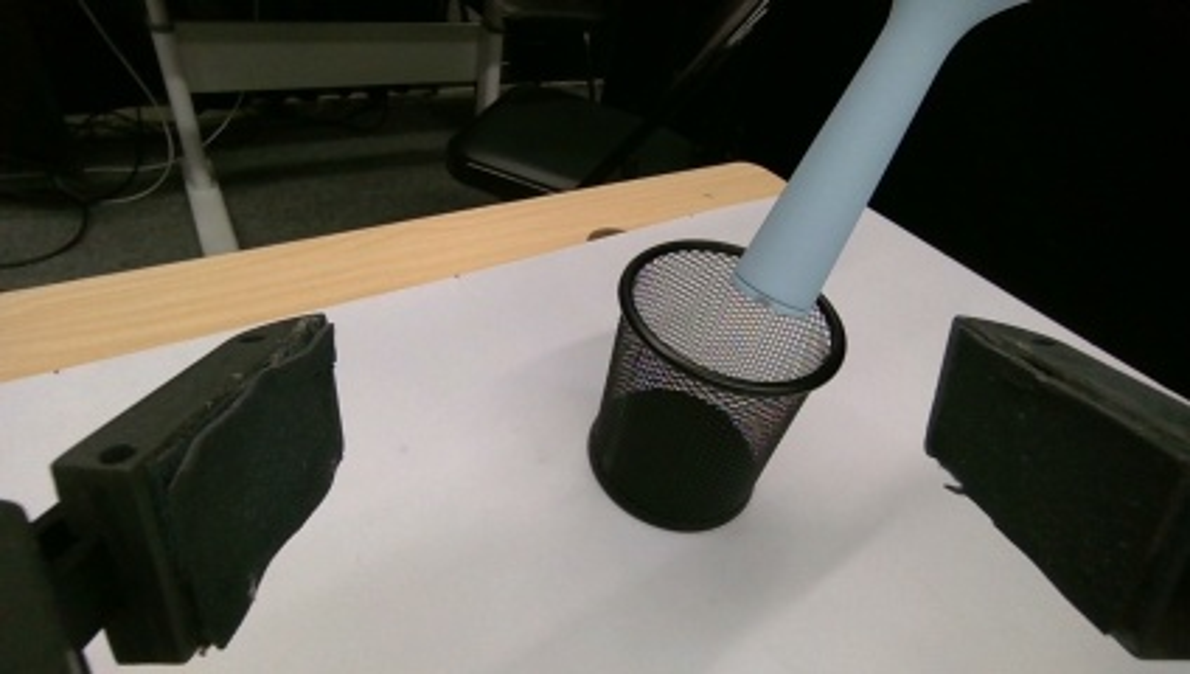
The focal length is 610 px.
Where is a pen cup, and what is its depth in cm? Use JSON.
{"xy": [728, 338], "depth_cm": 29.2}
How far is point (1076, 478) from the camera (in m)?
0.070
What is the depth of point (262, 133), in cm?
176.8
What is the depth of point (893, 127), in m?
0.189
